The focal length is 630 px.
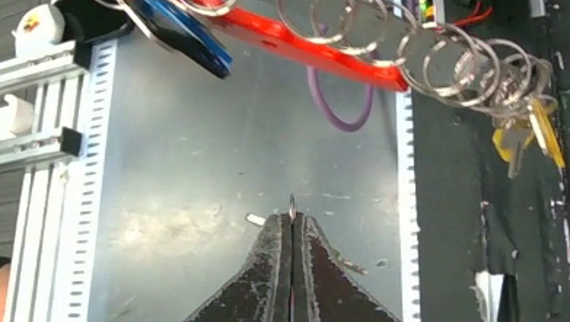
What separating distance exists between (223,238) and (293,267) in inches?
19.47

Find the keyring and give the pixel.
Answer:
[387,35]

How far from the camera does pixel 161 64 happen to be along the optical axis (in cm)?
69.9

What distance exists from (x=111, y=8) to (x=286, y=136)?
0.298 m

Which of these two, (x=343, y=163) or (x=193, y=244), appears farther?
(x=193, y=244)

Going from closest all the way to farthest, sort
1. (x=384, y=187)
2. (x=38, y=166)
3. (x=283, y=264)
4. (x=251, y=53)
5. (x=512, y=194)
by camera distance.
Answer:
(x=283, y=264) → (x=512, y=194) → (x=384, y=187) → (x=251, y=53) → (x=38, y=166)

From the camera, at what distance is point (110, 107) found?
2.354ft

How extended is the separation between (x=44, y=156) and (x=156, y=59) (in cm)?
17.1

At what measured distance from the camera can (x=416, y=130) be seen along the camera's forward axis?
20.80 inches

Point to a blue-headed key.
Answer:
(191,41)

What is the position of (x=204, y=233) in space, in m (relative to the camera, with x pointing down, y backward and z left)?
(0.070, -0.608, 0.076)

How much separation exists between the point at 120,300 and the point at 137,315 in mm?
28

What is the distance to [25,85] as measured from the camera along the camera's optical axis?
783mm

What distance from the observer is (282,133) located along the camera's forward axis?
0.596 metres

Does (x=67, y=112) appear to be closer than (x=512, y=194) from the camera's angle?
No

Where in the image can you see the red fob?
(306,51)

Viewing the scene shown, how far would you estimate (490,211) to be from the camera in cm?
48.2

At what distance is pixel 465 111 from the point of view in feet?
1.681

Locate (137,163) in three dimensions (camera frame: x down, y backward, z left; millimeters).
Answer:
(3, -674, 156)

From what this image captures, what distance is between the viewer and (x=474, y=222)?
0.485 meters
